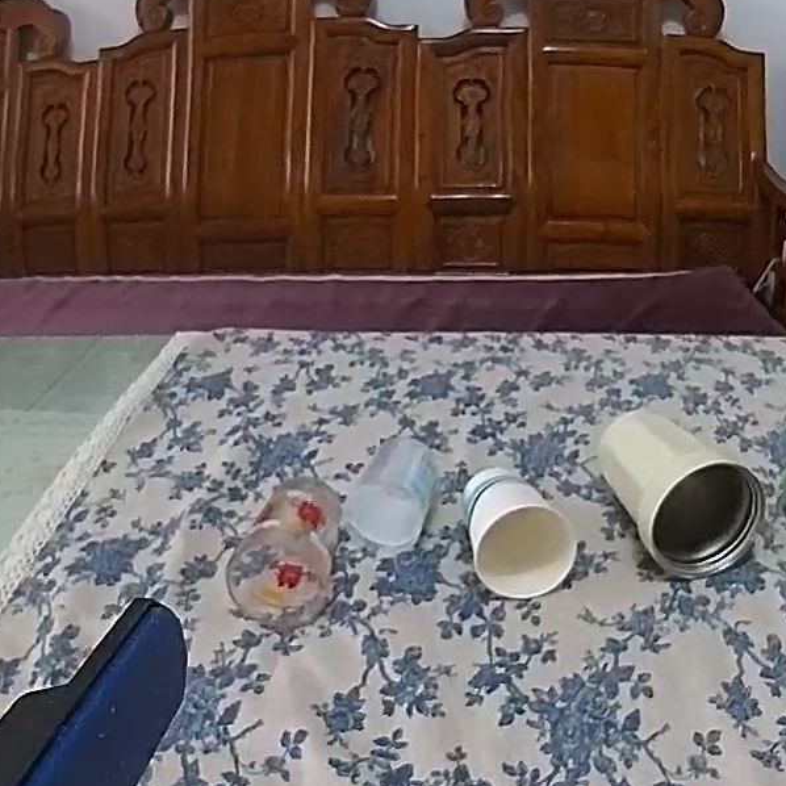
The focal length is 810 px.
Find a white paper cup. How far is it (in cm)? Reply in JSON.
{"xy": [519, 536], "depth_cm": 52.5}
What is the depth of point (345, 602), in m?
0.519
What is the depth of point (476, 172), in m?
1.561
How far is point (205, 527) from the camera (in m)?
0.587
